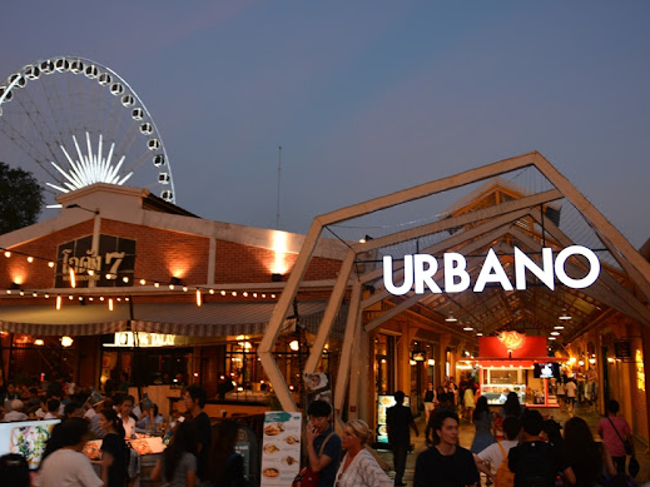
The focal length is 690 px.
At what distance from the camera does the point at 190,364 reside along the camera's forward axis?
20.5 meters

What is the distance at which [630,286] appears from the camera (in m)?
18.0

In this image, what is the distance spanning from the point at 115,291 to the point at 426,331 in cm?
1342

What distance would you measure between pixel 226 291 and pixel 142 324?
2.70m

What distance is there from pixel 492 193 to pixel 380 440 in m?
10.9

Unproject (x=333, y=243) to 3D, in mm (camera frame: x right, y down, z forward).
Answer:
(230, 0, 18016)

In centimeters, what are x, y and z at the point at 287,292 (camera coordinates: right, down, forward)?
(-61, 80, 1121)

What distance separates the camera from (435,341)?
1221 inches

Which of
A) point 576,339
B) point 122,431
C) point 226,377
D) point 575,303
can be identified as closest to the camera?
point 122,431

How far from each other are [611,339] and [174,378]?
1592 cm

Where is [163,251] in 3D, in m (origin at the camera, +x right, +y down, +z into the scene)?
(-4.57, 0.21, 19.43)

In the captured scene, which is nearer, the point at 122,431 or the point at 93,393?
the point at 122,431

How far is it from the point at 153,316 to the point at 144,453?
31.7ft

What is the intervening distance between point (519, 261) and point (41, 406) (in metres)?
8.99

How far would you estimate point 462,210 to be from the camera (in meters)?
25.0

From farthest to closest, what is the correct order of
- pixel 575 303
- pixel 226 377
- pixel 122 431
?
pixel 575 303
pixel 226 377
pixel 122 431

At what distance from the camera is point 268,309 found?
687 inches

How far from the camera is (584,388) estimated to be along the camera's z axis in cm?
3981

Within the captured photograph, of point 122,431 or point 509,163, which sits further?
point 509,163

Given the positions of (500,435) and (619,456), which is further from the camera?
(500,435)

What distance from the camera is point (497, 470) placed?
5633 mm

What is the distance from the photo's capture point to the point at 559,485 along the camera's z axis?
17.0ft

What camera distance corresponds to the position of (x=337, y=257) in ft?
58.3
